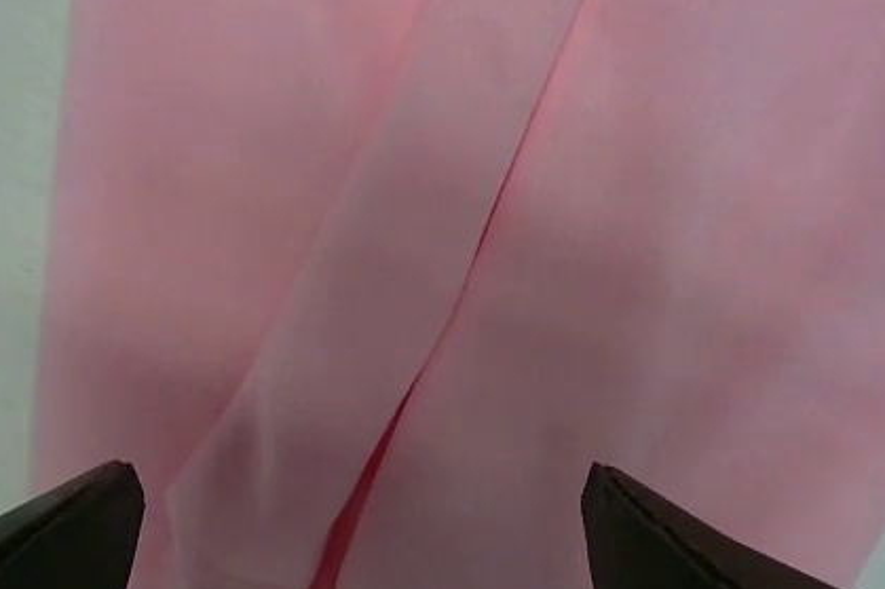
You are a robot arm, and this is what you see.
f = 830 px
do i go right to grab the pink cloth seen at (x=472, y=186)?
yes

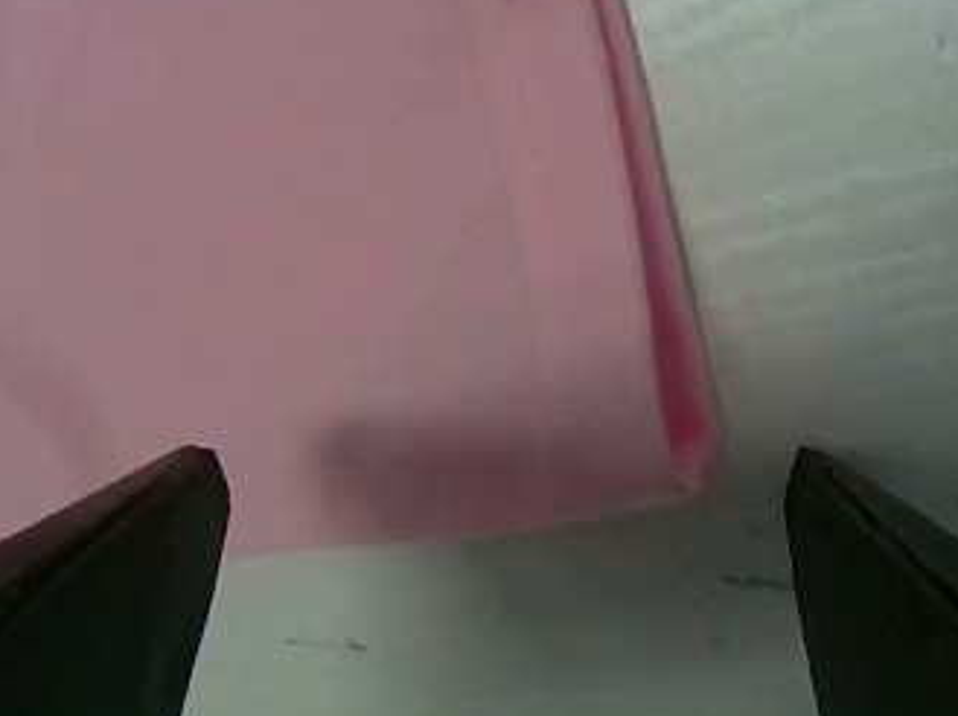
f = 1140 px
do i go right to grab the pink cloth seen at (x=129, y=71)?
no

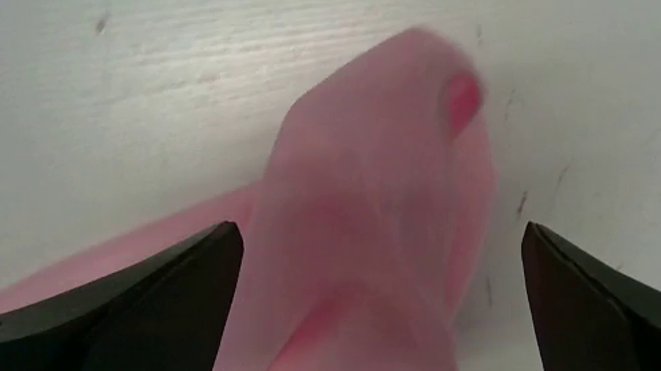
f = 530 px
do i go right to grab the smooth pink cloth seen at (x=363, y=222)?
no

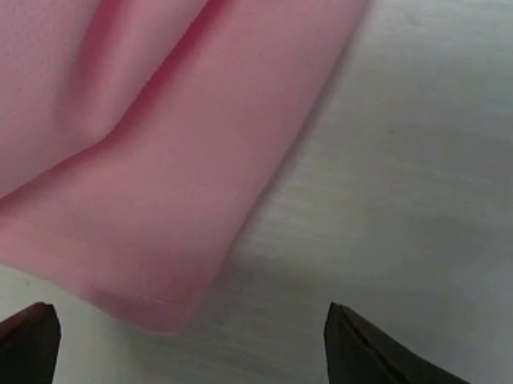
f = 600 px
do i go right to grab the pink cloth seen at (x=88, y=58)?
no

